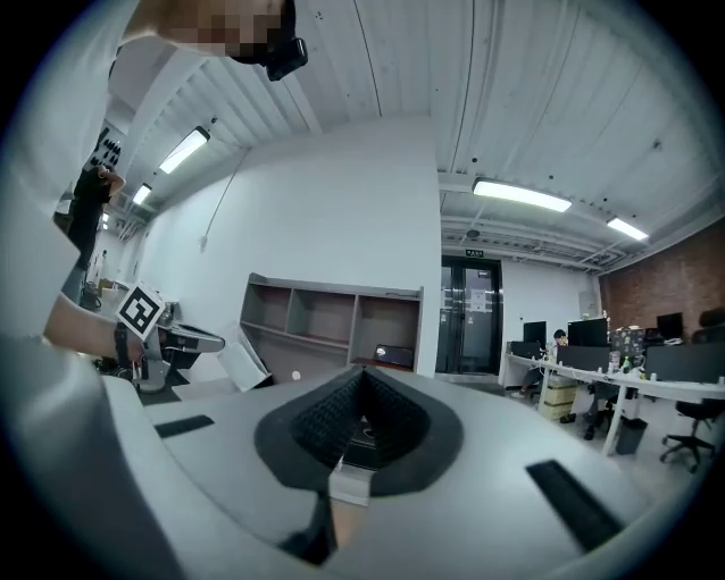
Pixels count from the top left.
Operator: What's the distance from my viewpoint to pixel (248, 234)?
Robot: 109.9 cm.
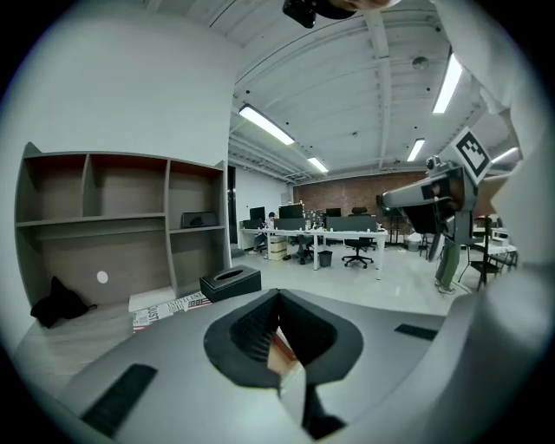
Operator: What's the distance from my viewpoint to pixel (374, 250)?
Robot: 338.3 cm.
